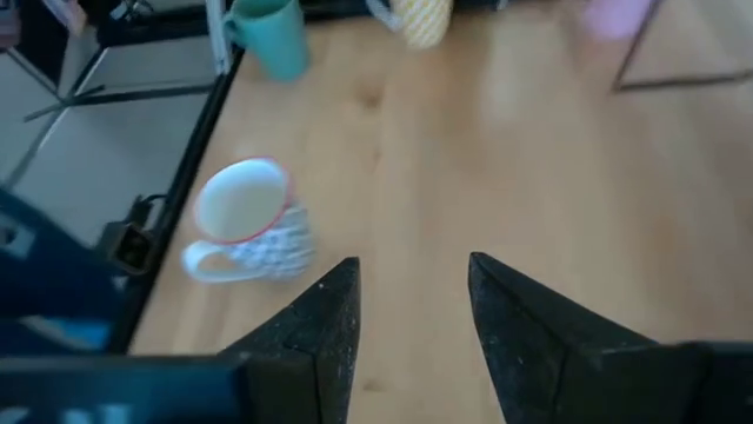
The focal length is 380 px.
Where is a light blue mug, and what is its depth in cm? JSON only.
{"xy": [265, 28], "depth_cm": 49.0}
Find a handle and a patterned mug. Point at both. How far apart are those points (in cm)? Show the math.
Handle: at (202, 249), depth ≈ 31.4 cm
Patterned mug: at (252, 219), depth ≈ 33.4 cm
Gap in the image plane ≈ 4.2 cm
Depth gap = 33.4 - 31.4 = 2.0 cm
Total distance = √(gap in the image plane² + depth gap²) = √(4.2² + 2.0²) = 4.7 cm
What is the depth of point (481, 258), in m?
0.10
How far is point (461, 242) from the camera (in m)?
0.38
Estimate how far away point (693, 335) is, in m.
0.30
